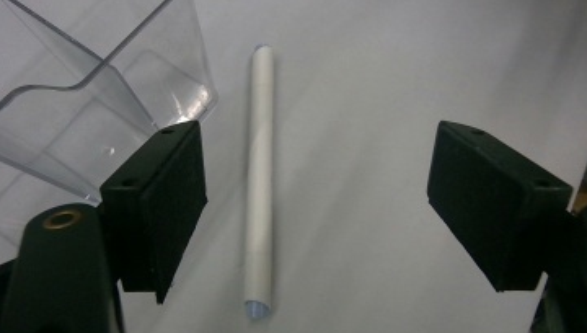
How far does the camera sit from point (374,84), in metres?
0.216 metres from the camera.
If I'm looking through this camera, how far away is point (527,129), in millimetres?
Looks like 212 millimetres.
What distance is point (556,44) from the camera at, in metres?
Depth: 0.232 metres.
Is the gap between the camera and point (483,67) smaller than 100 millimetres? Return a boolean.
false
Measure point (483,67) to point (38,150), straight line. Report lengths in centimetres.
About 23.8 centimetres, straight-line.
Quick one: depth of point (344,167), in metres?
It's about 0.200 metres away.
